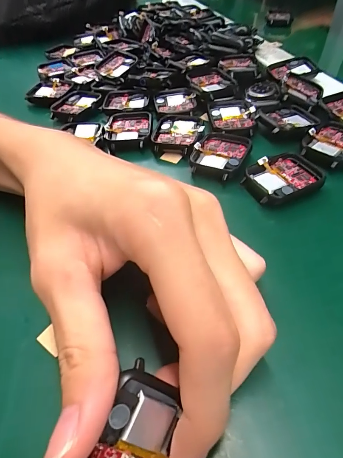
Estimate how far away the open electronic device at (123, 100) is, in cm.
29.1
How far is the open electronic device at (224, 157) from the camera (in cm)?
22.6
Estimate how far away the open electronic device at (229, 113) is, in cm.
25.9
